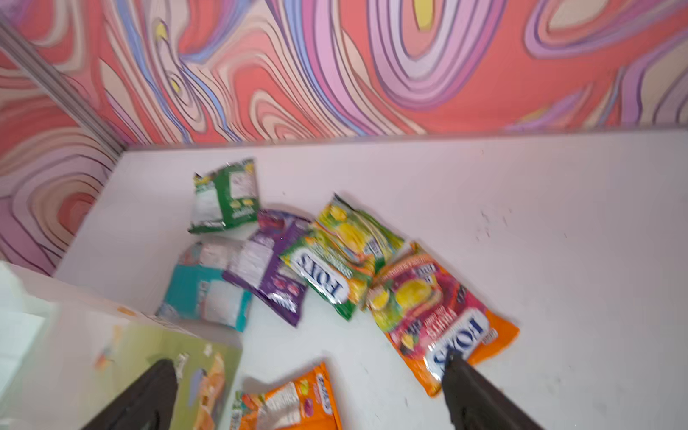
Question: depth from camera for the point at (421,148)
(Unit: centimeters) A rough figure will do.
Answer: Around 57 cm.

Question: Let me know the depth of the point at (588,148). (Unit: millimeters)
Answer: Around 537 mm.

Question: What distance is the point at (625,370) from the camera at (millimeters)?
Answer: Around 373 mm.

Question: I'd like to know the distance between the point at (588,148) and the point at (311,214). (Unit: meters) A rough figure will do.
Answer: Around 0.48 m.

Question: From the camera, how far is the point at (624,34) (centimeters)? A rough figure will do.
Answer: Around 45 cm.

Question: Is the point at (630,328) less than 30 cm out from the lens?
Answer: No.

